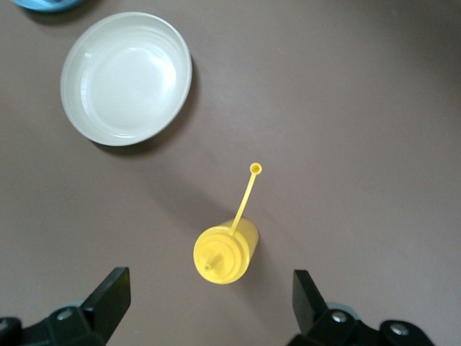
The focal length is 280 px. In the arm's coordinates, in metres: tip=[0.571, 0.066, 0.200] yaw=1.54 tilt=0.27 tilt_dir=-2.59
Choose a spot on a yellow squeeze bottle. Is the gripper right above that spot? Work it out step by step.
Yellow squeeze bottle: pixel (225, 251)
Going straight down, the gripper lands at: (228, 259)
Error right in the image: about -0.002 m
Error up in the image: about 0.005 m
Image right, in the arm's axes = (cos(yaw), sin(yaw)) = (cos(1.54), sin(1.54)) = (0.031, 1.000)
Image up, in the arm's axes = (-sin(yaw), cos(yaw)) = (-1.000, 0.031)
Move = error right * image right + error up * image up = -0.002 * (0.031, 1.000) + 0.005 * (-1.000, 0.031) = (-0.005, -0.002) m
New position = tip + move = (0.571, 0.066) + (-0.005, -0.002) = (0.566, 0.064) m
Distance to move = sqrt((-0.005)^2 + (-0.002)^2) = 0.005 m
Lined up (within 0.02 m)? 0.005 < 0.02, so yes
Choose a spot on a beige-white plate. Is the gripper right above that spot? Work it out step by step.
Beige-white plate: pixel (125, 78)
Going straight down, the gripper lands at: (228, 259)
Error right in the image: about -0.179 m
Error up in the image: about 0.233 m
Image right, in the arm's axes = (cos(yaw), sin(yaw)) = (cos(1.54), sin(1.54)) = (0.031, 1.000)
Image up, in the arm's axes = (-sin(yaw), cos(yaw)) = (-1.000, 0.031)
Move = error right * image right + error up * image up = -0.179 * (0.031, 1.000) + 0.233 * (-1.000, 0.031) = (-0.239, -0.172) m
New position = tip + move = (0.571, 0.066) + (-0.239, -0.172) = (0.332, -0.106) m
Distance to move = sqrt((-0.239)^2 + (-0.172)^2) = 0.294 m
Lined up (within 0.02 m)? 0.294 >= 0.02, so no
